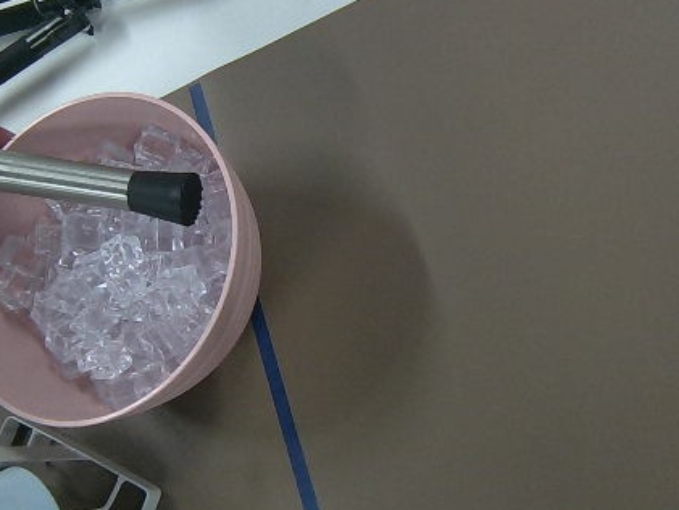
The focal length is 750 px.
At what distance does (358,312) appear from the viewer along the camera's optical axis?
0.481 metres

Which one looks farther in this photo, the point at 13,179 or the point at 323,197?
the point at 323,197

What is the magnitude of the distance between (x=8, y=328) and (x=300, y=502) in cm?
21.1

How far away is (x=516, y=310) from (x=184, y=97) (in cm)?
29.5

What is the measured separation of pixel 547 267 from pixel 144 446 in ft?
0.961

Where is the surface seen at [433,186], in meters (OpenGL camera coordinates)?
(0.060, 0.044, -0.482)

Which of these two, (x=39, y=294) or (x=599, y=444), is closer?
(x=599, y=444)

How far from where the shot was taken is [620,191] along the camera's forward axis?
1.435ft

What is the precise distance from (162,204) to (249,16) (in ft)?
1.038

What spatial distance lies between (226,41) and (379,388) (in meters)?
0.384

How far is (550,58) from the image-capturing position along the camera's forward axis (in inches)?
18.59

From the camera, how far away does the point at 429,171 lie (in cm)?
48.5

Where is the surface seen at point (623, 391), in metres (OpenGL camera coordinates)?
(0.160, -0.077, -0.411)

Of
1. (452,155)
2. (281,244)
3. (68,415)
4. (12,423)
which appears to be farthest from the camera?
(12,423)

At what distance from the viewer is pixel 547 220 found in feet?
1.474

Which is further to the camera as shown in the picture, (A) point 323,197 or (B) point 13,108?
(B) point 13,108

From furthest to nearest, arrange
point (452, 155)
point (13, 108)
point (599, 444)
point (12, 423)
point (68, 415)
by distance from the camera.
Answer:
1. point (13, 108)
2. point (12, 423)
3. point (452, 155)
4. point (68, 415)
5. point (599, 444)

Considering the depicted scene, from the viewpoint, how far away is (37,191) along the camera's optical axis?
0.461 m

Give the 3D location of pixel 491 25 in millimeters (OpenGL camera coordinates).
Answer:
(100, 152, -493)

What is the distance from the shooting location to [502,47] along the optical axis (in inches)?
19.14

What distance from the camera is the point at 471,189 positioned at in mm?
472

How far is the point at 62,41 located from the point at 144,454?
42.7 cm

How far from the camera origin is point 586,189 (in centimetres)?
44.5
